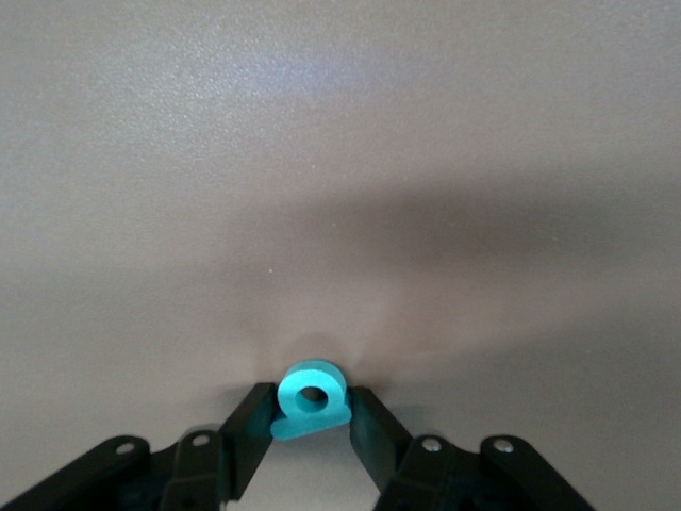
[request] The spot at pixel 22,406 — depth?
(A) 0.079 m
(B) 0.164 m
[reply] B
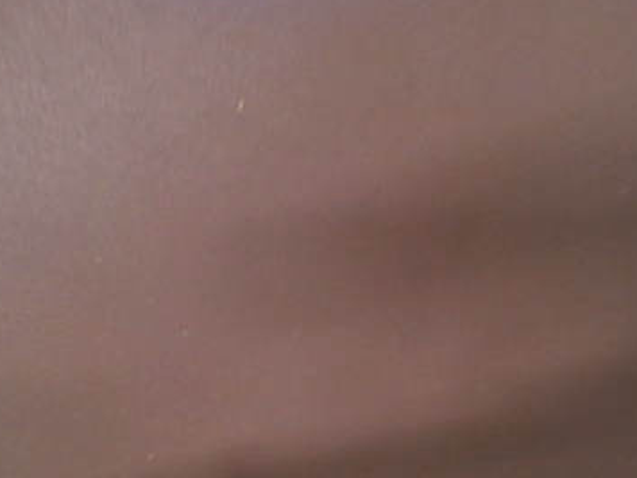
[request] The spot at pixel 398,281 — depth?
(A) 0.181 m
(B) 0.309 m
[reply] A
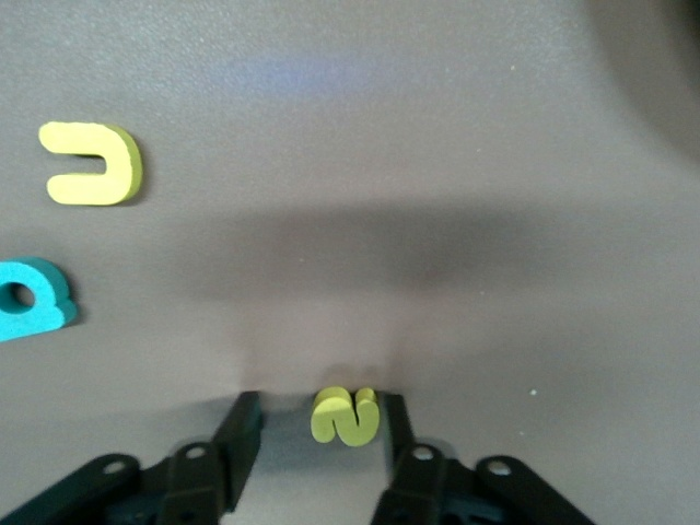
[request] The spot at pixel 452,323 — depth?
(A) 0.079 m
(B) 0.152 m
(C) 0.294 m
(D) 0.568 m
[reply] B
